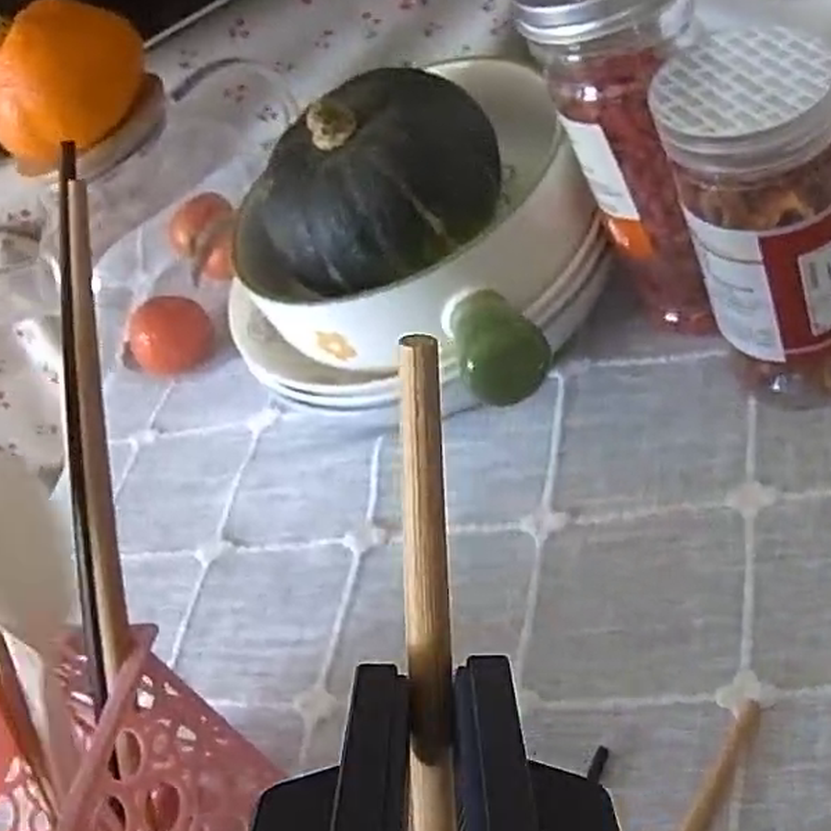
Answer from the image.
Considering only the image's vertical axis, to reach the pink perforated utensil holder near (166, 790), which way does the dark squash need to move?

down

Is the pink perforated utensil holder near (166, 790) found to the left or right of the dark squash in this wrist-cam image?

left

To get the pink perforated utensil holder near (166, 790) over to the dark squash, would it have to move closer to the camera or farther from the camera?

farther

